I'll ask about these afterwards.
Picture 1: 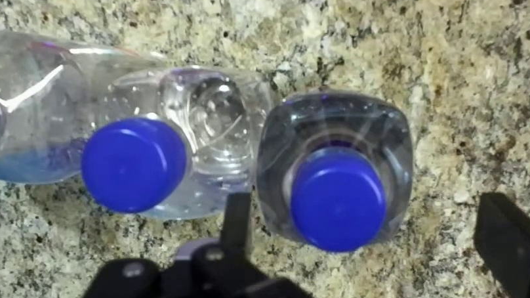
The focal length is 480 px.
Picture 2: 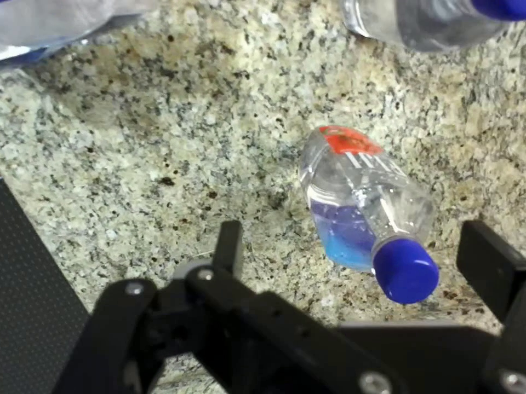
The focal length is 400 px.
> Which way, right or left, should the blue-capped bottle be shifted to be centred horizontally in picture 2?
left
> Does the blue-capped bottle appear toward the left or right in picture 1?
left
